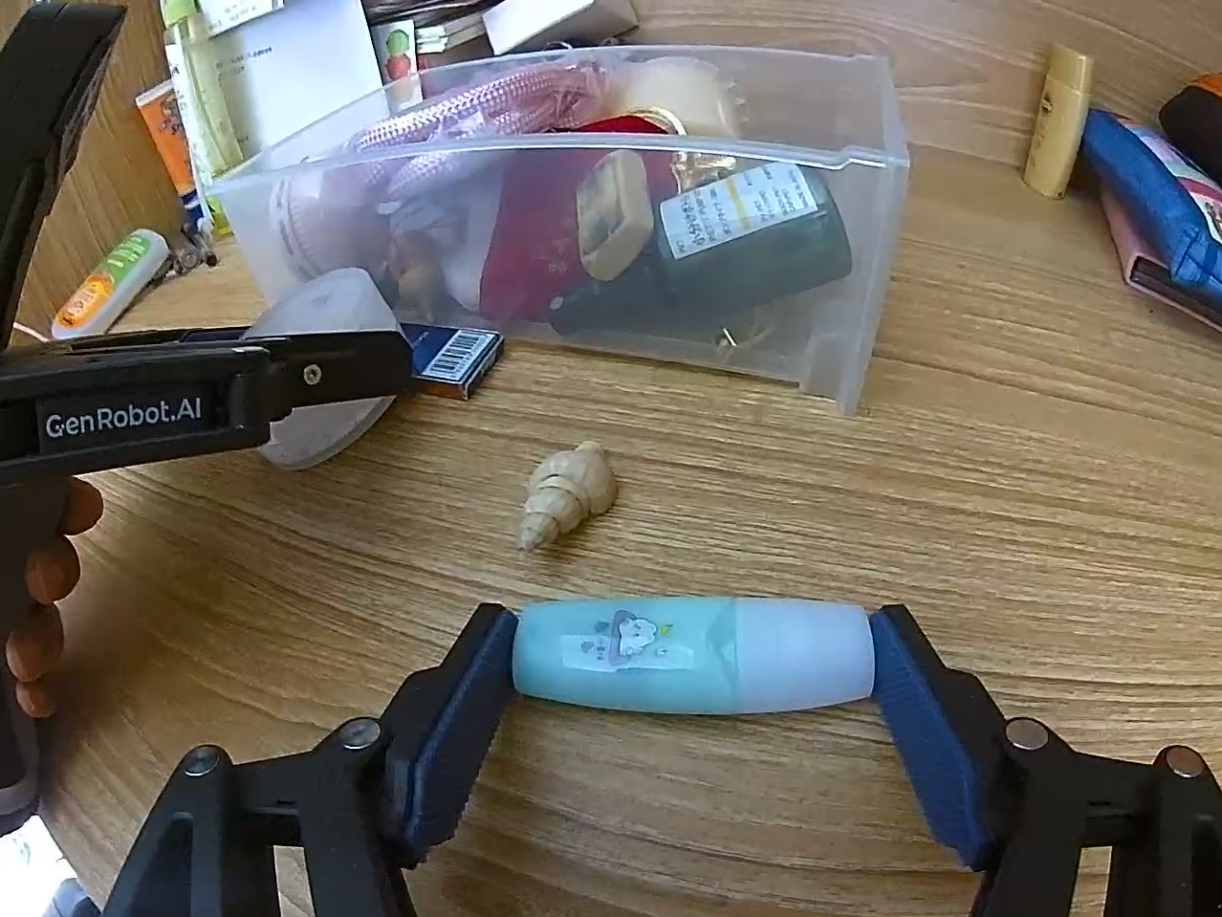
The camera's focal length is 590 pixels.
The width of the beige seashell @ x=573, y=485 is 1.7 cm.
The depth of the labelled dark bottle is 13.9 cm.
